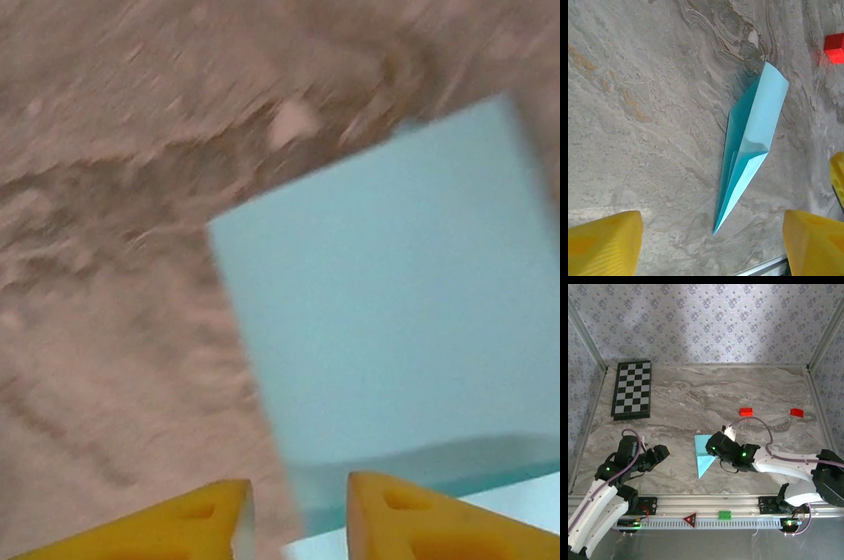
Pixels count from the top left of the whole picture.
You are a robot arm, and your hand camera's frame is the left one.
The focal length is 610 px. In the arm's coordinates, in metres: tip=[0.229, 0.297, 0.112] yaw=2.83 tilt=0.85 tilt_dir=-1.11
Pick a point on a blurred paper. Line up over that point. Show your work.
Blurred paper: pixel (417, 324)
Going straight down, the gripper lands at: (508, 437)
Offset right in the picture: about -0.022 m
Offset up in the picture: about 0.031 m
Picture right, in the arm's axes = (cos(yaw), sin(yaw)) = (cos(2.83), sin(2.83)) = (-0.952, 0.307)
Picture up, in the arm's axes = (-sin(yaw), cos(yaw)) = (-0.307, -0.952)
Move = offset right * picture right + offset up * picture up = -0.022 * (-0.952, 0.307) + 0.031 * (-0.307, -0.952) = (0.011, -0.036) m
Goal = tip + move = (0.229, 0.297) + (0.011, -0.036) = (0.240, 0.261) m
Distance to move = sqrt(0.011^2 + (-0.036)^2) = 0.038 m
Lined up already (within 0.02 m)? 0.038 >= 0.02, so no
